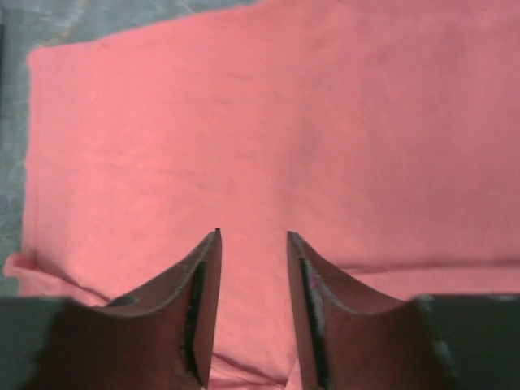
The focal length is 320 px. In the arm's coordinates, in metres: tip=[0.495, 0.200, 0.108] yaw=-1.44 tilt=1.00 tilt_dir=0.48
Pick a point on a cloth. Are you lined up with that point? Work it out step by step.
Cloth: at (349, 123)
Where the gripper would land if it went straight down: (315, 229)
Error right in the picture ≈ 0.027 m
Error up in the picture ≈ 0.073 m
Picture right, in the arm's axes = (cos(yaw), sin(yaw)) = (cos(-1.44), sin(-1.44)) = (0.130, -0.991)
Picture up, in the arm's axes = (-sin(yaw), cos(yaw)) = (0.991, 0.130)
Move = error right * picture right + error up * picture up = 0.027 * (0.130, -0.991) + 0.073 * (0.991, 0.130) = (0.076, -0.017) m
New position = tip + move = (0.495, 0.200) + (0.076, -0.017) = (0.571, 0.183) m
Length of the move = sqrt(0.076^2 + (-0.017)^2) = 0.078 m
Lined up (within 0.02 m)? 0.078 >= 0.02, so no
